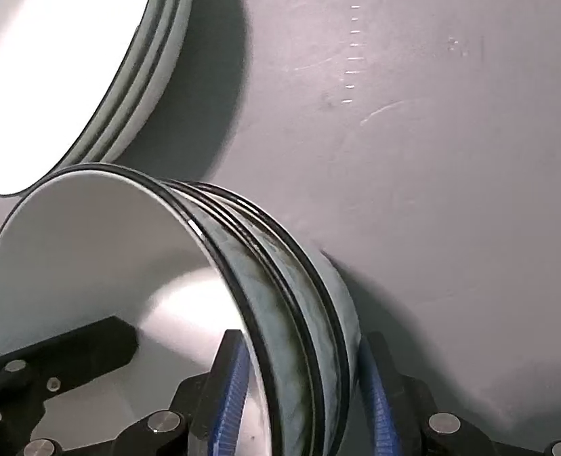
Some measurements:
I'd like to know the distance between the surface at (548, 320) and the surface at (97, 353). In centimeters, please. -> 15.8 cm.
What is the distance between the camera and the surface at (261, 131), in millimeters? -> 174 mm.
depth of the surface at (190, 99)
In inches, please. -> 7.5 in.
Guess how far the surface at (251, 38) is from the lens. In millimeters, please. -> 177 mm.
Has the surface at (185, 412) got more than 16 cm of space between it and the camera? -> No.
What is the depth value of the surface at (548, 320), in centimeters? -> 12.3 cm.
